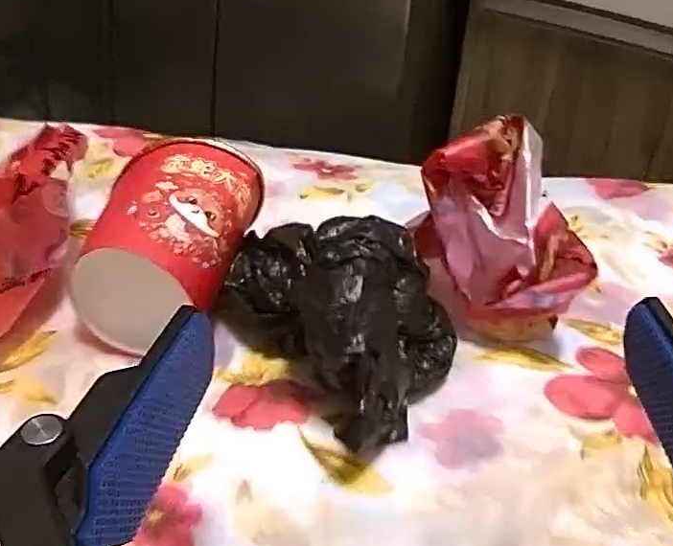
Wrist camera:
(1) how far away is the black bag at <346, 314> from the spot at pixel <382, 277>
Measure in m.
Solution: Estimated: 0.022 meters.
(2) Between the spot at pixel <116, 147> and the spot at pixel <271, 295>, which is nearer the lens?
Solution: Going with the spot at pixel <271, 295>.
